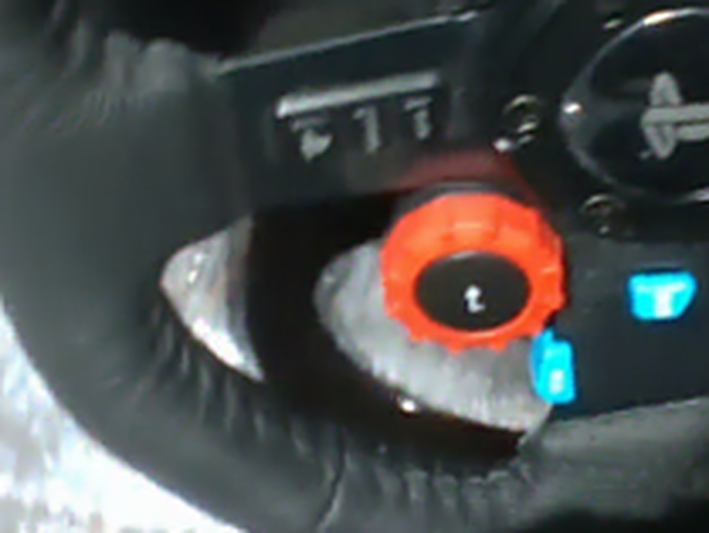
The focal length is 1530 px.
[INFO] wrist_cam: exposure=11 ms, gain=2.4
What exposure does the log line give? 11 ms
Guess how far the spot at (686, 86) is from the lens. Measure in cm. Return JSON. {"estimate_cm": 26.1}
Roughly how far is the spot at pixel (35, 72) from the red button at (473, 280) in the actual scene in cm? Return JSON. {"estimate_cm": 8.9}
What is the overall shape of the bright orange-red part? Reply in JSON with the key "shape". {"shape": "round"}
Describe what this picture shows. It is a blurry close-up of part of what looks like a black game steering wheel, with a ridged orange-red knob, two small blue pieces and a stitched dark rim.
Is the camera more than 70 centimetres away from the red button at (473, 280)? Return JSON. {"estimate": false}
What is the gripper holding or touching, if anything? Nothing that can be seen
